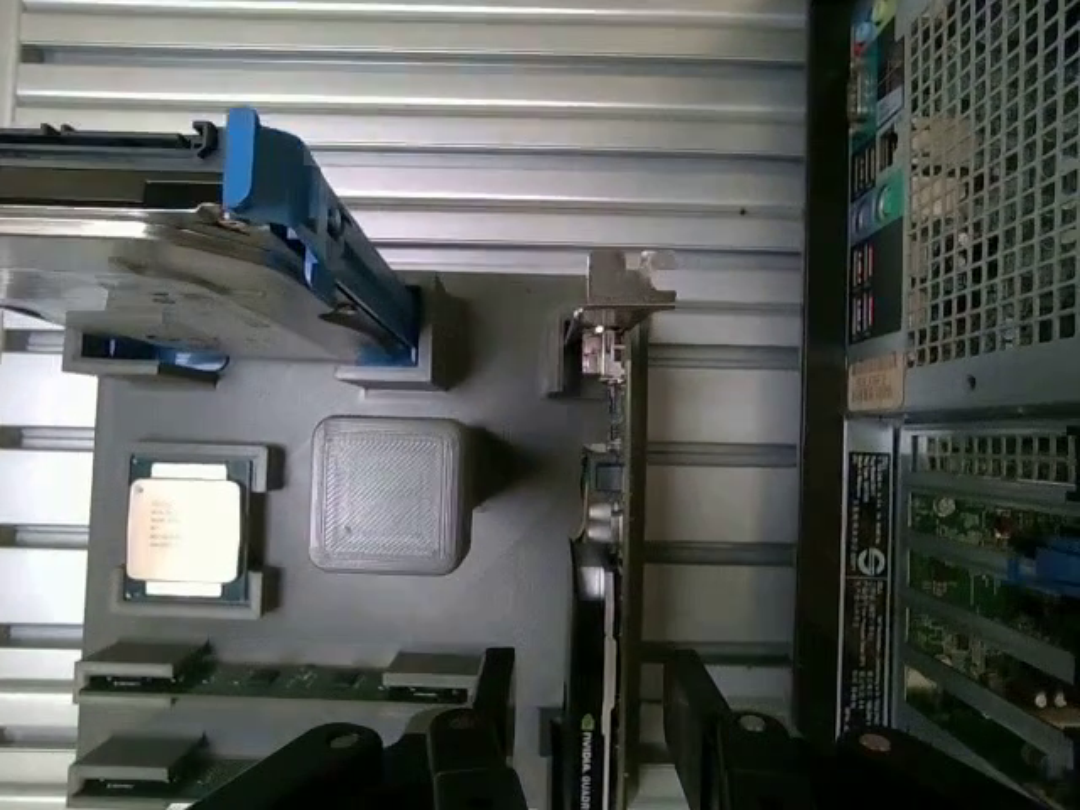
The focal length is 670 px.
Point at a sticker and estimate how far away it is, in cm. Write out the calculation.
Position in the image: (874, 380)
Edge pixels: (876, 358), (876, 410)
Size in pixels = 410 - 358 = 52 px
Physical size ≈ 1.8 cm
Depth = focal length · physical size / size in pixels = 670 · 1.8 / 52 = 23.2 cm
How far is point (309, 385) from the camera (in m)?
0.26
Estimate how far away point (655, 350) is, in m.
0.27
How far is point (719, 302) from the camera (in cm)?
27.0
